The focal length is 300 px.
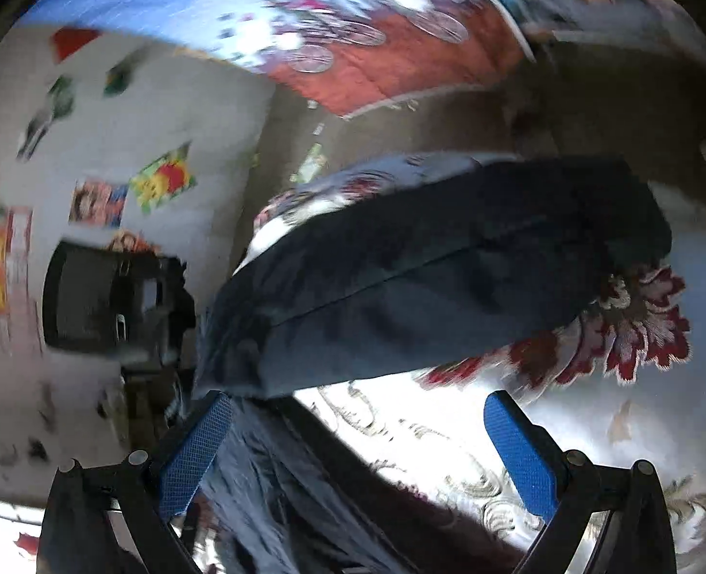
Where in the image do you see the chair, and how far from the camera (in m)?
[111, 296], 0.826 m

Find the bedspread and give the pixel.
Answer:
[450,432]

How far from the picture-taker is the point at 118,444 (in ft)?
4.013

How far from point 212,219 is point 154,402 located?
4.463ft

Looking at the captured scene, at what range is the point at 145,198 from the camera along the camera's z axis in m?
1.419

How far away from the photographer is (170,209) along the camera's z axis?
5.045 feet

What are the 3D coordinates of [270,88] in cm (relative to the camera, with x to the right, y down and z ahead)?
(-56.3, -137.6, 166.0)

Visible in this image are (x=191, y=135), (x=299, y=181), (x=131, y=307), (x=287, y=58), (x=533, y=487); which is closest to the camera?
(x=533, y=487)

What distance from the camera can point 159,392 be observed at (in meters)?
1.691

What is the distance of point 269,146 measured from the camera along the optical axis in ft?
5.118

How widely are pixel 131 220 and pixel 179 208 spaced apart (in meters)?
0.322

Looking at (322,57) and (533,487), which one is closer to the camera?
(533,487)

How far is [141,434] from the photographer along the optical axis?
1069mm

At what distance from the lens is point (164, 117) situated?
1327mm

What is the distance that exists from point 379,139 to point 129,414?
1.744 metres

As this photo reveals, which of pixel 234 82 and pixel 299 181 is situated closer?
pixel 299 181

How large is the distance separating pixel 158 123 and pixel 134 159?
0.863 ft

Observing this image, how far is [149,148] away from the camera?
133.6 cm

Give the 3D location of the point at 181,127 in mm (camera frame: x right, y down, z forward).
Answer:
(-1048, -1006, 1417)
